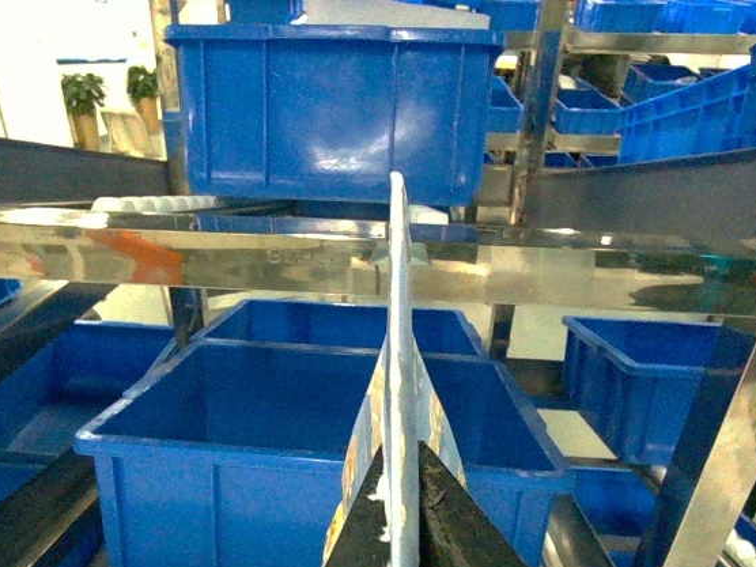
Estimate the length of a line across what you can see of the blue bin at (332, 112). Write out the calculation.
Real size ≈ 32.9 cm
Opposite edges: (183, 108), (486, 118)
Size in pixels = √((486 - 183)² + (118 - 108)²) = 303 px
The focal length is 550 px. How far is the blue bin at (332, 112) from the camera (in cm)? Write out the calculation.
Distance from the camera = focal length × real size / size in pixels = 550 × 32.9 / 303 = 59.7 cm
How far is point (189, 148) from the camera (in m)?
0.612
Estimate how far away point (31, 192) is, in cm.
64.0
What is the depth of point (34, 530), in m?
0.645
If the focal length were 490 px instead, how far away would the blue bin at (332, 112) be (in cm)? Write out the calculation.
Distance from the camera = focal length × real size / size in pixels = 490 × 32.9 / 303 = 53.2 cm
